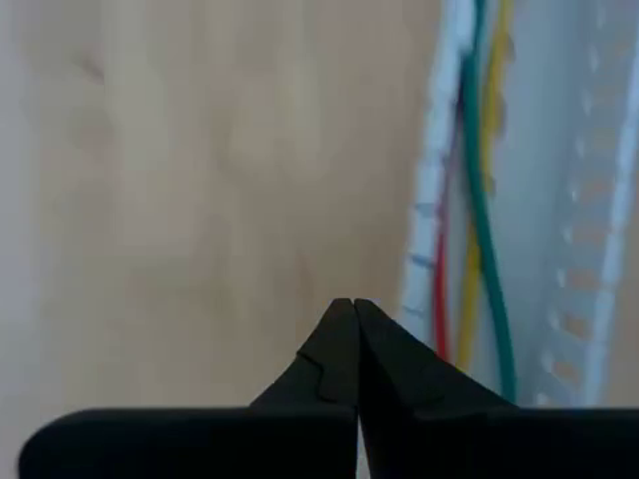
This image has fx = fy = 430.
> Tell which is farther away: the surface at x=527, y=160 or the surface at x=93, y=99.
the surface at x=93, y=99
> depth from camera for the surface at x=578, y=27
14.5 centimetres
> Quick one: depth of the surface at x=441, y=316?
15.3 centimetres
